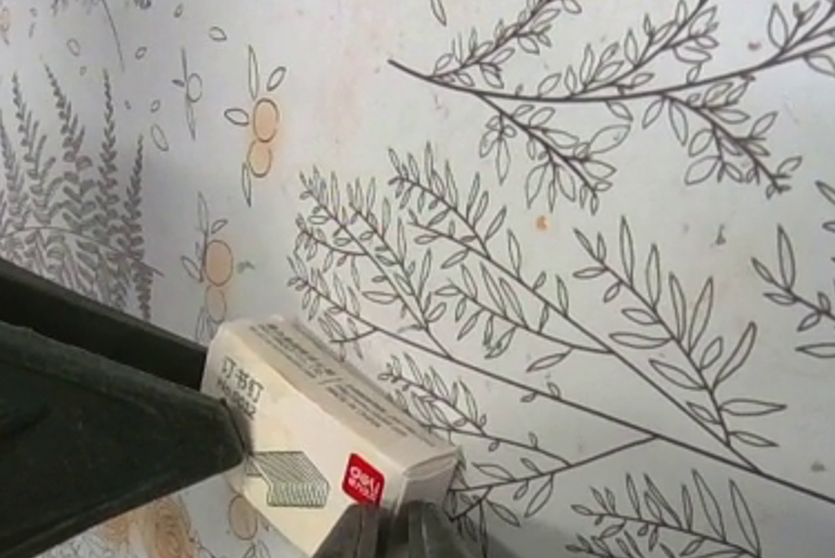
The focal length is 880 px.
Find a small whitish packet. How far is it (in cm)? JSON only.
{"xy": [329, 441], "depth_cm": 15.3}
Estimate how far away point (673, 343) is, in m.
0.120
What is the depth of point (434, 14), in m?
0.146
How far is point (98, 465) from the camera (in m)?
0.155
